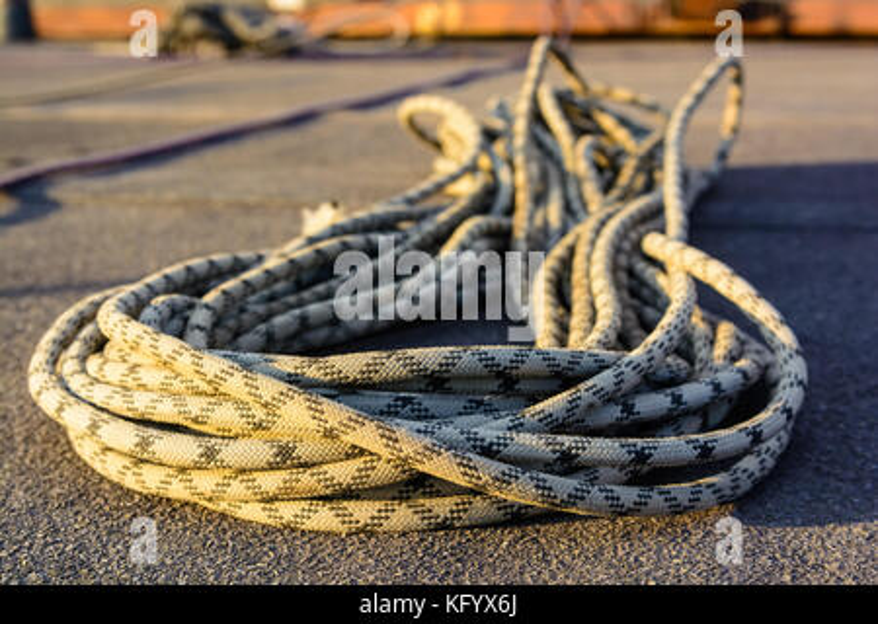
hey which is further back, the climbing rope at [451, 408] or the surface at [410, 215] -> the surface at [410, 215]
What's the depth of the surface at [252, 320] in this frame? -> 60.1 centimetres
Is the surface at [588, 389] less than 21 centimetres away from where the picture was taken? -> no
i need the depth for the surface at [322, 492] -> 48.8 centimetres
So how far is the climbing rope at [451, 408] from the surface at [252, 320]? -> 12.2 centimetres
